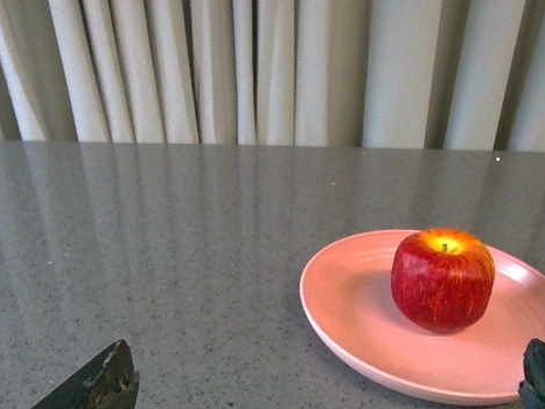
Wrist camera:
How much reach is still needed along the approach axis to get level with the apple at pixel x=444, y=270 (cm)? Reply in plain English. The forward offset of the apple at pixel x=444, y=270 from the gripper's fingertips along the gripper's axis is 17.7 cm.
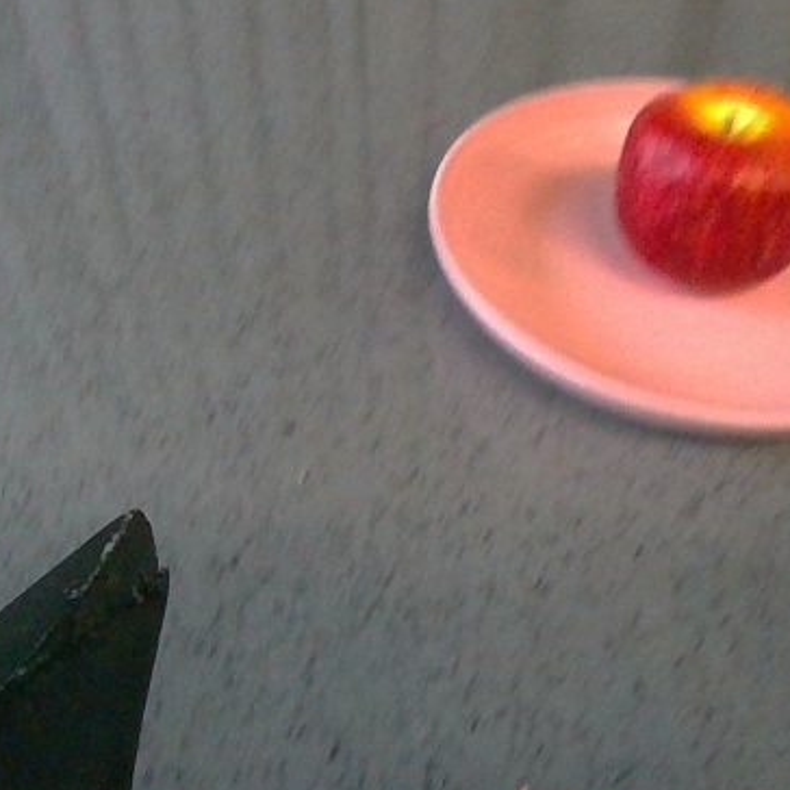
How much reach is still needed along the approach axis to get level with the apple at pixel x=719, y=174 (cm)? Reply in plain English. The forward offset of the apple at pixel x=719, y=174 from the gripper's fingertips along the gripper's axis is 18.5 cm.
